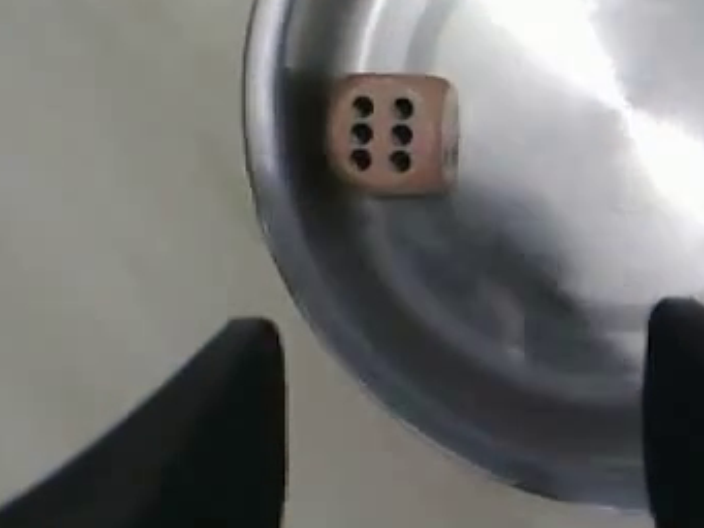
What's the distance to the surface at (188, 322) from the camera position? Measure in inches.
11.2
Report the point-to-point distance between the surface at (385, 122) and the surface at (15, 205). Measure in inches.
4.3
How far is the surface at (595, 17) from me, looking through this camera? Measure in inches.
10.2
